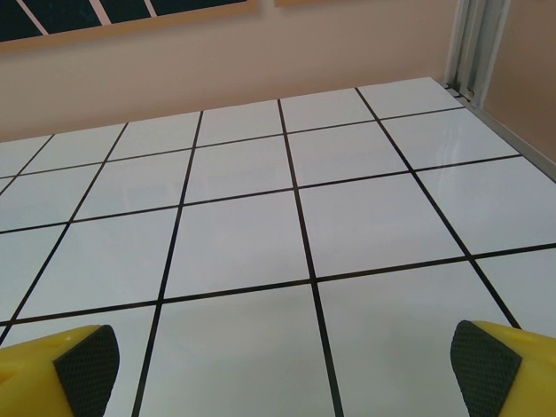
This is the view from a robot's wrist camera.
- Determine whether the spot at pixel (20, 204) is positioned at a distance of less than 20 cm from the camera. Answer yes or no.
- no
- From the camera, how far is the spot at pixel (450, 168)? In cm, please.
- 29.8 cm
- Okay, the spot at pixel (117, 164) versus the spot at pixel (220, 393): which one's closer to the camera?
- the spot at pixel (220, 393)
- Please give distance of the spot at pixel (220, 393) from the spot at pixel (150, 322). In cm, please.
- 6.7 cm
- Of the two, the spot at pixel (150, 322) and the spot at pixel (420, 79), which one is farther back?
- the spot at pixel (420, 79)
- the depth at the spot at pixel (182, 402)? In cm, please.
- 17.5 cm
